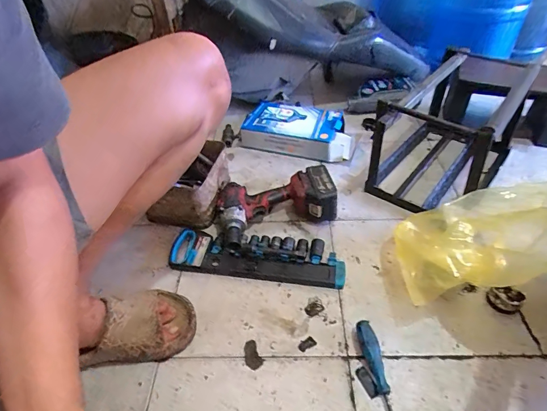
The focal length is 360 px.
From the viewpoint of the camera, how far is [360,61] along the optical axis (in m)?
1.016

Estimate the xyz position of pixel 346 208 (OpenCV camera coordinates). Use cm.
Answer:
(16.4, 0.6, 81.1)

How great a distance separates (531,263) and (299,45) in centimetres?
74.5

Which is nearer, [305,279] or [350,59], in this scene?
[305,279]

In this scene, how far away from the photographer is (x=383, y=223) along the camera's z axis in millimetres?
771

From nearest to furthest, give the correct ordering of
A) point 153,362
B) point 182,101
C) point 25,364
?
point 25,364 → point 182,101 → point 153,362

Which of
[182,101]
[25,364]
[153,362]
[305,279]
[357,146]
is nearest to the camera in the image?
[25,364]

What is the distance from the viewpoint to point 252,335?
1.957 ft

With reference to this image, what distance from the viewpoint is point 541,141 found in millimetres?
1035

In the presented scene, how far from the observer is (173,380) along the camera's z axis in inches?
21.65

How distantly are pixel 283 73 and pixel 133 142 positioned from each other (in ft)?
2.137

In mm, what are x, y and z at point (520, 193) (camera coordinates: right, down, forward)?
(431, -21, 631)

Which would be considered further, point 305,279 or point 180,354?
point 305,279

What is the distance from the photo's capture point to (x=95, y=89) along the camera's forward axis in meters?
0.430

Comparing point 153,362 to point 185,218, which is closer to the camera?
point 153,362

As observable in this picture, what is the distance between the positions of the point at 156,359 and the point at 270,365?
0.178 meters

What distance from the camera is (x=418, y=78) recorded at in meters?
1.057

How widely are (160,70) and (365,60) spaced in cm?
72.9

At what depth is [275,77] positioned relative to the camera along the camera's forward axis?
101.3cm

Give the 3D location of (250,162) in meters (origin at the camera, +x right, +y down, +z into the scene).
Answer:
(-0.062, -0.116, 0.970)

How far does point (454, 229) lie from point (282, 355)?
341 mm

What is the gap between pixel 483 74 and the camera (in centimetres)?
90.2

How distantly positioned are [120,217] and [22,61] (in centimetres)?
27.0
